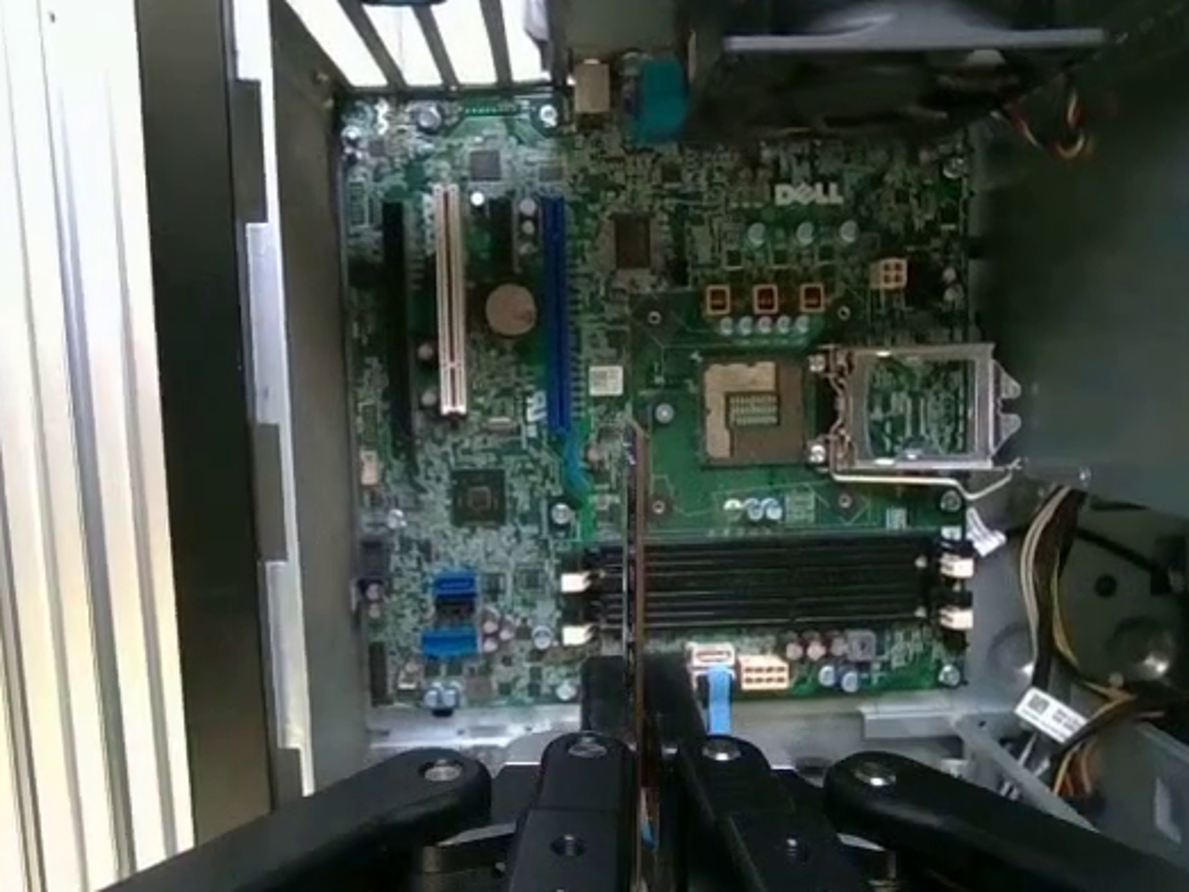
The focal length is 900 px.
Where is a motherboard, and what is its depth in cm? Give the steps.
Pixel: (571, 290)
Endpoints: (353, 408), (975, 383)
Size in the image = sqrt((975 - 353)^2 + (408 - 383)^2) = 623 px
Real size ≈ 24.4 cm
Depth = focal length * real size / size in the image = 900 * 24.4 / 623 = 35.2 cm
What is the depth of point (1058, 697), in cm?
37.1
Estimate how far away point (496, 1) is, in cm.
26.1
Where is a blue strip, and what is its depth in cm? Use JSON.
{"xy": [717, 676], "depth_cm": 34.7}
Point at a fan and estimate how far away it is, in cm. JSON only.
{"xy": [837, 35], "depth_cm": 20.9}
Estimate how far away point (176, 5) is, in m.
0.190
